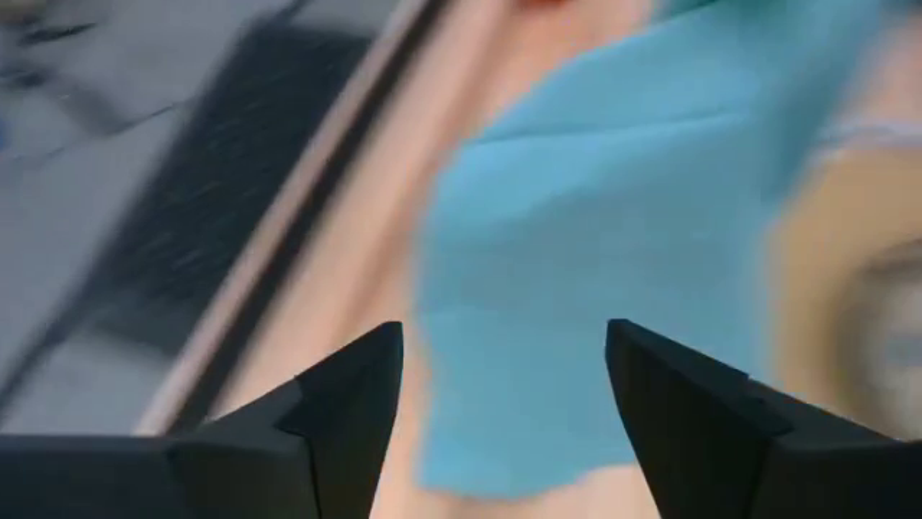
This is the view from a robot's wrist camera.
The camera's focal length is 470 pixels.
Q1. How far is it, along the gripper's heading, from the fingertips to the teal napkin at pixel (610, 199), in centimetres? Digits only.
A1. 27.9

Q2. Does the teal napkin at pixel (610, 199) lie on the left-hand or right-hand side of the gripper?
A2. right

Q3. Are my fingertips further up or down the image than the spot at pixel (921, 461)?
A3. up

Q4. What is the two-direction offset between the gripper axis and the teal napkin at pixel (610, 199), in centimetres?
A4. 10.7 right, 2.4 down

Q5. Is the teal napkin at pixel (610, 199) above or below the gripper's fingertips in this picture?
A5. above

